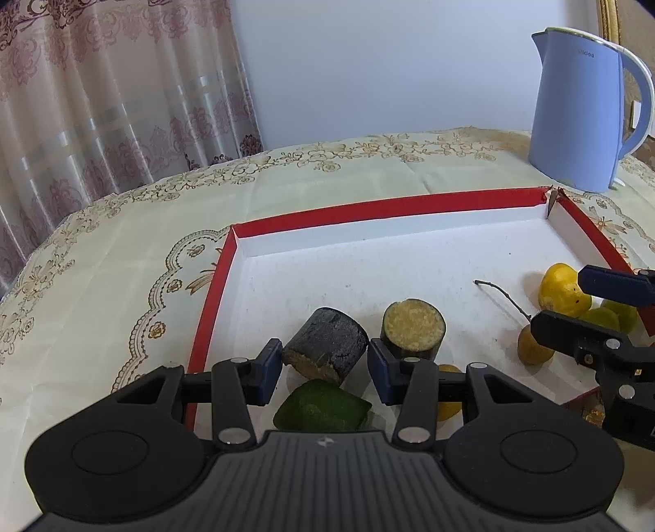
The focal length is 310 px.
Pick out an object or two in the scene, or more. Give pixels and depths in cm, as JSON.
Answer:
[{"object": "red-rimmed white tray", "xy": [409, 207], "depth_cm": 25.3}, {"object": "patterned tablecloth", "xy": [123, 254], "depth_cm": 32.0}, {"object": "green fruit", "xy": [321, 407], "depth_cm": 13.0}]

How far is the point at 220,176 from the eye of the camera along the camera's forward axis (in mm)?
445

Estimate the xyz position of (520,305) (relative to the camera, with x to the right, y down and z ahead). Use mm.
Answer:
(142, 24, 190)

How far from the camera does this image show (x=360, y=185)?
1.166 ft

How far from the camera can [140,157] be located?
716 mm

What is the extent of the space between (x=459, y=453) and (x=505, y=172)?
1.352 feet

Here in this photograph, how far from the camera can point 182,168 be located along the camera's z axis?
891mm

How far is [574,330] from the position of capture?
4.15 inches

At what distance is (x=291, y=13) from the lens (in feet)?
2.565

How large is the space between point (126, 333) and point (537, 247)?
14.66 inches

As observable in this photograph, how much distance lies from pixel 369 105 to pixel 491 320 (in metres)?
0.994

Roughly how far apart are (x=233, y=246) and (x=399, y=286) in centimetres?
13.8

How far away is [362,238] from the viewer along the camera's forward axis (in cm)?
26.5

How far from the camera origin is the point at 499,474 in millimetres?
43

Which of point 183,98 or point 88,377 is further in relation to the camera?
point 183,98

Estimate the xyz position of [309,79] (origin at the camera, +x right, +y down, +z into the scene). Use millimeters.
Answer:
(-57, -700, 952)

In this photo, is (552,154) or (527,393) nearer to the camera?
(527,393)

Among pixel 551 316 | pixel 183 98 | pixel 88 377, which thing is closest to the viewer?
pixel 551 316
